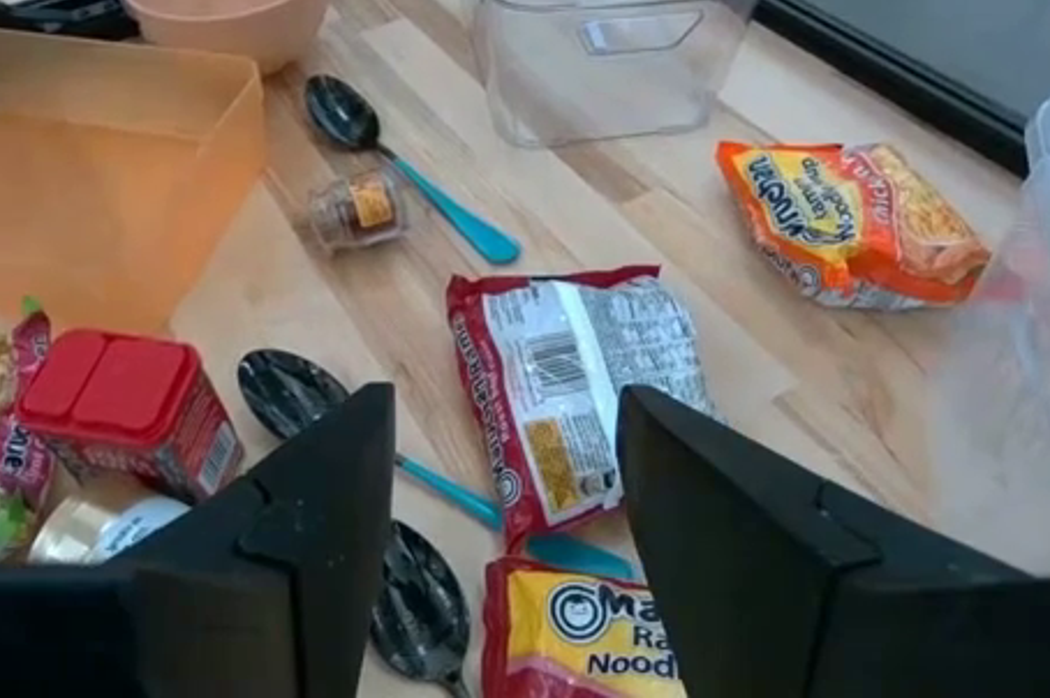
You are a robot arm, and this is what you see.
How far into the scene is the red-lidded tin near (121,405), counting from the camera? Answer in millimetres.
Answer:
288mm
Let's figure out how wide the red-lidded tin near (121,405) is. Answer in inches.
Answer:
2.0in
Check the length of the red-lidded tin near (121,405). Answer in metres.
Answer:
0.084m
